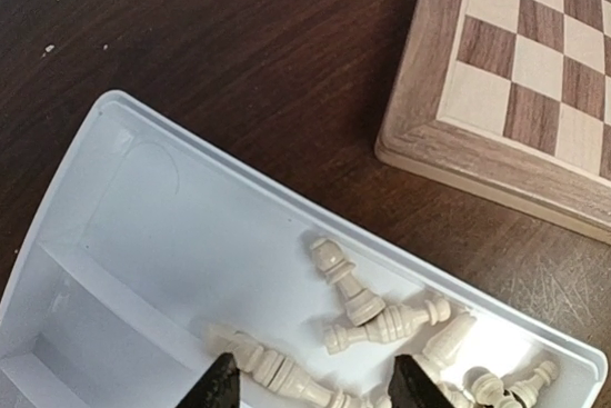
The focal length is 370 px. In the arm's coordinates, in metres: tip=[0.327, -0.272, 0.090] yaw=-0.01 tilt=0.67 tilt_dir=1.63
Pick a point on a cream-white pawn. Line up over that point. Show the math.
Cream-white pawn: at (362, 304)
Where the gripper would land: (324, 334)
Gap right in the image ≈ 0.016 m
Gap up in the image ≈ 0.014 m
Image right, in the arm's axes = (cos(yaw), sin(yaw)) = (cos(-0.01), sin(-0.01)) = (1.000, -0.010)
Image up, in the arm's axes = (-sin(yaw), cos(yaw)) = (0.010, 1.000)
Move = gap right × image right + gap up × image up = 0.016 × (1.000, -0.010) + 0.014 × (0.010, 1.000) = (0.016, 0.014) m
Target = tip + move = (0.327, -0.272) + (0.016, 0.014) = (0.343, -0.258) m
Distance to move = √(0.016² + 0.014²) = 0.021 m
Lined up before moving (within 0.02 m)? 0.021 ≥ 0.02, so no
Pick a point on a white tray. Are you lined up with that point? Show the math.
White tray: at (158, 239)
Where the gripper would land: (324, 334)
Gap right in the image ≈ -0.085 m
Gap up in the image ≈ 0.041 m
Image right, in the arm's axes = (cos(yaw), sin(yaw)) = (cos(-0.01), sin(-0.01)) = (1.000, -0.010)
Image up, in the arm's axes = (-sin(yaw), cos(yaw)) = (0.010, 1.000)
Move = gap right × image right + gap up × image up = -0.085 × (1.000, -0.010) + 0.041 × (0.010, 1.000) = (-0.085, 0.042) m
Target = tip + move = (0.327, -0.272) + (-0.085, 0.042) = (0.242, -0.230) m
Distance to move = √((-0.085)² + 0.042²) = 0.095 m
Lined up (within 0.02 m)? 0.095 ≥ 0.02, so no
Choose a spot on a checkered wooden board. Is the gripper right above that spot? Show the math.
Checkered wooden board: at (548, 85)
Where the gripper would land: (324, 334)
Gap right in the image ≈ 0.115 m
Gap up in the image ≈ 0.115 m
Image right, in the arm's axes = (cos(yaw), sin(yaw)) = (cos(-0.01), sin(-0.01)) = (1.000, -0.010)
Image up, in the arm's axes = (-sin(yaw), cos(yaw)) = (0.010, 1.000)
Move = gap right × image right + gap up × image up = 0.115 × (1.000, -0.010) + 0.115 × (0.010, 1.000) = (0.116, 0.114) m
Target = tip + move = (0.327, -0.272) + (0.116, 0.114) = (0.443, -0.158) m
Distance to move = √(0.116² + 0.114²) = 0.163 m
Lined up (within 0.02 m)? 0.163 ≥ 0.02, so no
